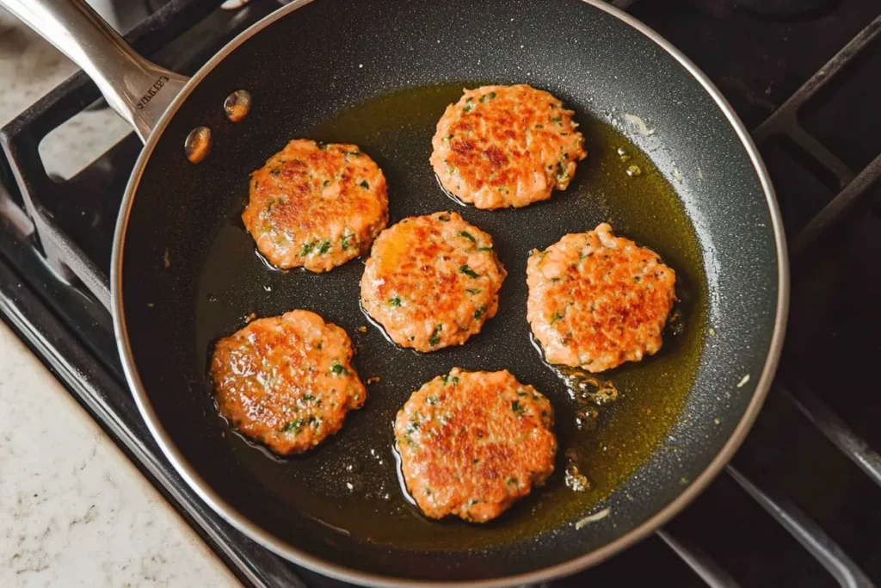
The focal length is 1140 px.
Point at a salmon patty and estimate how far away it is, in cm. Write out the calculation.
Pixel: (474, 443)
Endpoints: (402, 470), (551, 415)
Span in pixels = √((551 - 402)² + (470 - 415)²) = 159 px
Real span ≈ 7.2 cm
Distance from the camera = focal length · real span / span in pixels = 1140 · 7.2 / 159 = 51.6 cm
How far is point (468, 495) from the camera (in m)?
0.508
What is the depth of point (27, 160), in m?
0.537
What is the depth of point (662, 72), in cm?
56.9
